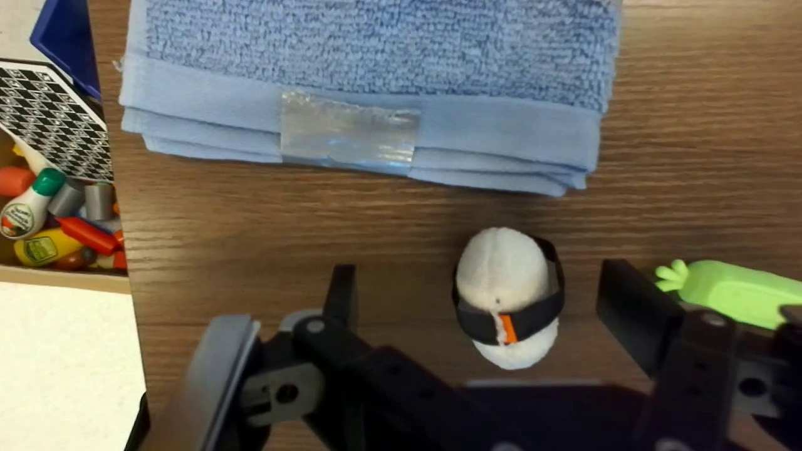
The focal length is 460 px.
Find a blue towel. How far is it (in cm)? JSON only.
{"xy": [497, 64], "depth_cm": 15.2}
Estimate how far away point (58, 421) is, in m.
1.059
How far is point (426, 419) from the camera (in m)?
0.080
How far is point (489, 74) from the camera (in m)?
0.152
